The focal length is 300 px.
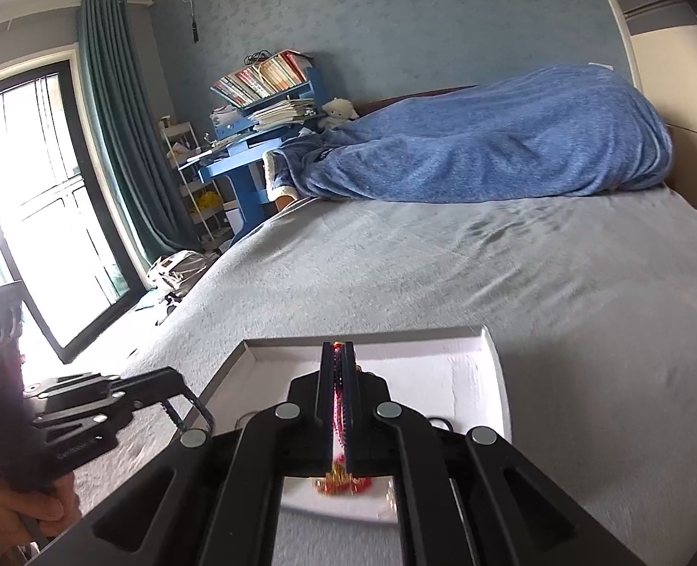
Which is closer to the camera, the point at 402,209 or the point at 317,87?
the point at 402,209

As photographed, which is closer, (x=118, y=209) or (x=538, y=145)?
(x=538, y=145)

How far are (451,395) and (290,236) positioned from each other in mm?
624

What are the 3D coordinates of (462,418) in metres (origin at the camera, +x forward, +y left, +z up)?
(0.232, -0.102, -0.119)

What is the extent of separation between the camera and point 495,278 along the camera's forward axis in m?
0.407

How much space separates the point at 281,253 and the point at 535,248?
21.44 inches

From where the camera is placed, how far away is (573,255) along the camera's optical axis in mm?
394

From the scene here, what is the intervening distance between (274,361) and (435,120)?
3.168 feet

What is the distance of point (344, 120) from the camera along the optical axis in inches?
57.53

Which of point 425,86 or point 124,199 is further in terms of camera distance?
point 124,199

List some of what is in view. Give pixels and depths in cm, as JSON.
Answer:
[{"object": "tray", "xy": [479, 364], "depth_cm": 27.6}]

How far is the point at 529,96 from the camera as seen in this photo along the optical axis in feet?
2.377

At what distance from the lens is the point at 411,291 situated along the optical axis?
0.441 m

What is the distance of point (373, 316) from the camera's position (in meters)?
0.415

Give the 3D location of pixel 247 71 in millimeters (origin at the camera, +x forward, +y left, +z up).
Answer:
(1370, 582, 1248)

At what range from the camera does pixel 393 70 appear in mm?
1340

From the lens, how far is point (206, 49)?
1497mm

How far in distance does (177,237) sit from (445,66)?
2.000 m
